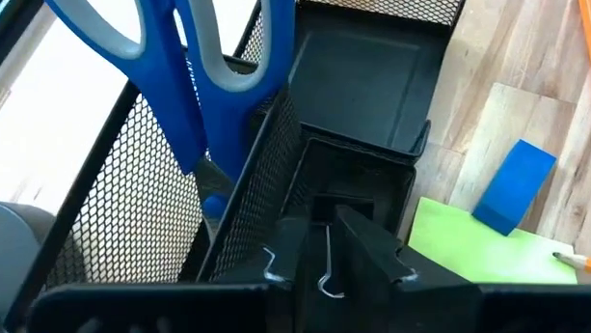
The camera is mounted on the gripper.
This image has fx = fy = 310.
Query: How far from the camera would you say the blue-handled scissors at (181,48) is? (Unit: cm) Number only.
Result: 9.3
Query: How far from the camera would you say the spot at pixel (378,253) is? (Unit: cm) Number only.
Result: 6.9
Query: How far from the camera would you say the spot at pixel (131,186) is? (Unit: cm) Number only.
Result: 11.6
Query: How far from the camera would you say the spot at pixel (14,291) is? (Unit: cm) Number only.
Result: 17.4
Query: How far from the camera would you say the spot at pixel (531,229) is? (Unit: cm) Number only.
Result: 15.9
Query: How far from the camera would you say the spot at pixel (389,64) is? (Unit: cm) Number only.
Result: 19.6
